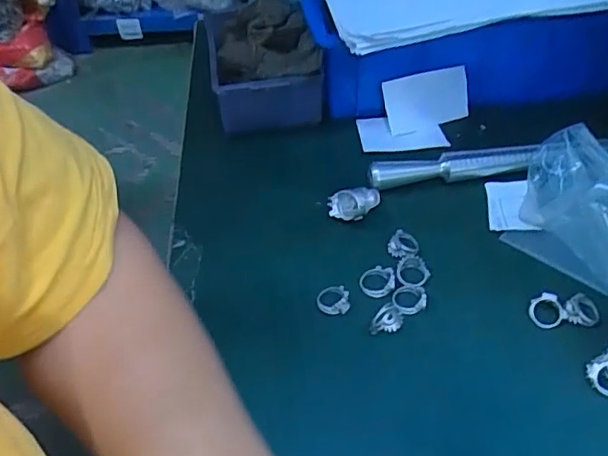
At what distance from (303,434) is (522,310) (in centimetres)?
16.3

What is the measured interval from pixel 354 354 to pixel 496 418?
8.9 cm

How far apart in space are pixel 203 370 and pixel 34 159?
11.0cm

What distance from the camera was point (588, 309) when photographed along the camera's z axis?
36.1cm

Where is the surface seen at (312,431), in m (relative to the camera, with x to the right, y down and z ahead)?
(0.005, 0.117, 0.325)

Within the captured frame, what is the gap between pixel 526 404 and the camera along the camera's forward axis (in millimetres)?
325

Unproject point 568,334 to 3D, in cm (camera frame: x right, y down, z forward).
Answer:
(16.6, 6.7, 35.5)

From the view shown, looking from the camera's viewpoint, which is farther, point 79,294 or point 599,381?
point 599,381

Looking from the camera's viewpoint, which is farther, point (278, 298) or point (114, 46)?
point (114, 46)

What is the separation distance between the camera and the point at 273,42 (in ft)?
1.659

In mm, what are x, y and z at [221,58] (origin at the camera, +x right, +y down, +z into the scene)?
(-73, -151, 503)

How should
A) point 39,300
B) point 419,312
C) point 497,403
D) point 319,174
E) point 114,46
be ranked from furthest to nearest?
point 114,46
point 319,174
point 419,312
point 497,403
point 39,300

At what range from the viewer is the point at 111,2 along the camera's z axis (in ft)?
7.477

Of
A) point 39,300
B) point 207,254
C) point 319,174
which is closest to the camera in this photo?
point 39,300

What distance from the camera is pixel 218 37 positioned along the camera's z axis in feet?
1.841

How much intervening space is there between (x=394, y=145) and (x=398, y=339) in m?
0.193

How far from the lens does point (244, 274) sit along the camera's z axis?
1.325 ft

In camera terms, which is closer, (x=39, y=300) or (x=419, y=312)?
(x=39, y=300)

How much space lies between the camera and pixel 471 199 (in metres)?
0.437

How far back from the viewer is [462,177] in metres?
0.444

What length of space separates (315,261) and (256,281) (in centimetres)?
4.4

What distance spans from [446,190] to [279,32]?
20.6cm

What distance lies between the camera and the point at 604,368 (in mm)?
328
